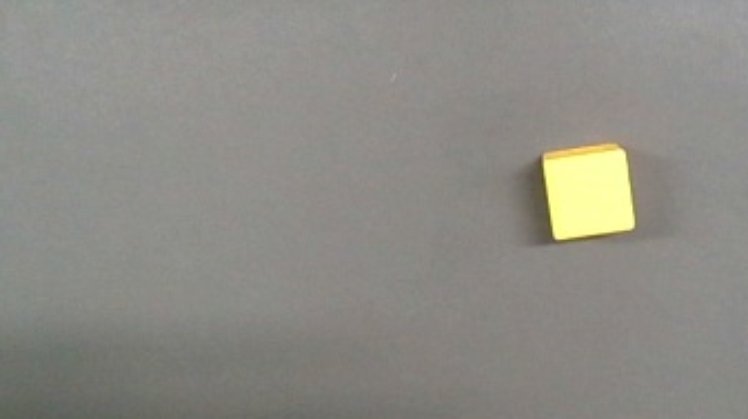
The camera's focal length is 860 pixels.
Width-wise, the block located at (x=584, y=180) comes in at 0.050 m.
The block located at (x=584, y=180) is at a depth of 0.523 m.
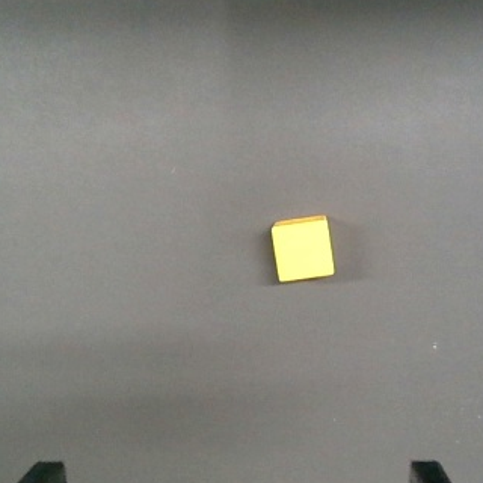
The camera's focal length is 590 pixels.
The block located at (x=302, y=239) is at a depth of 0.519 m.
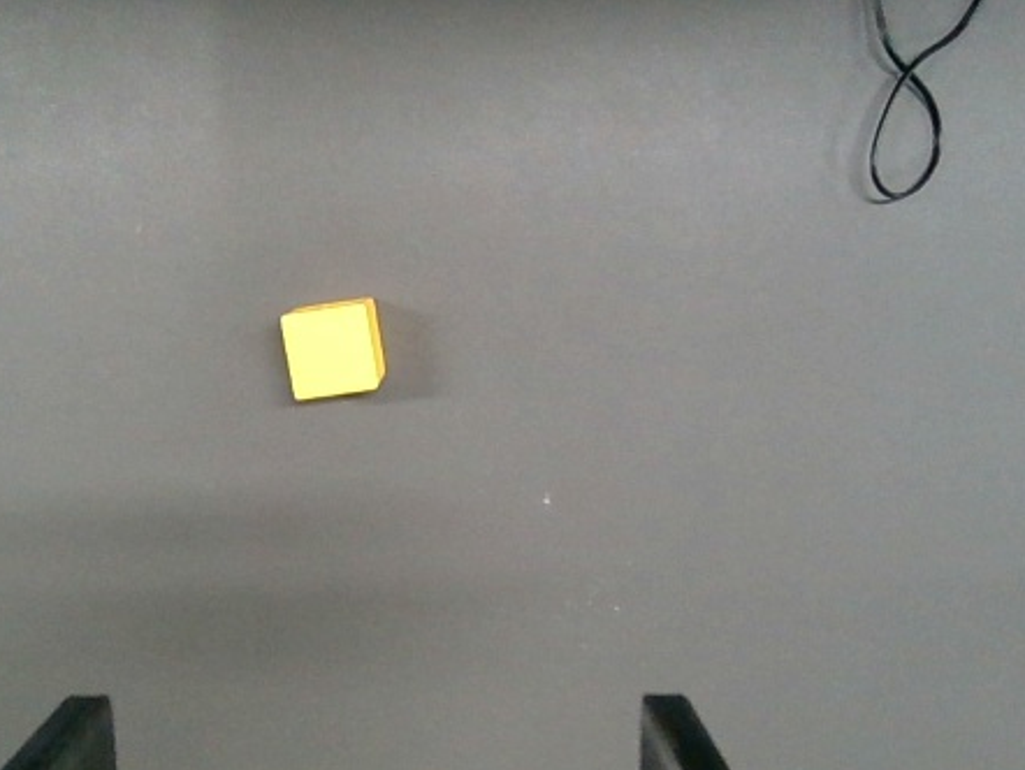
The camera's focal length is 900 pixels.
The block located at (x=332, y=342) is at a depth of 0.516 m.
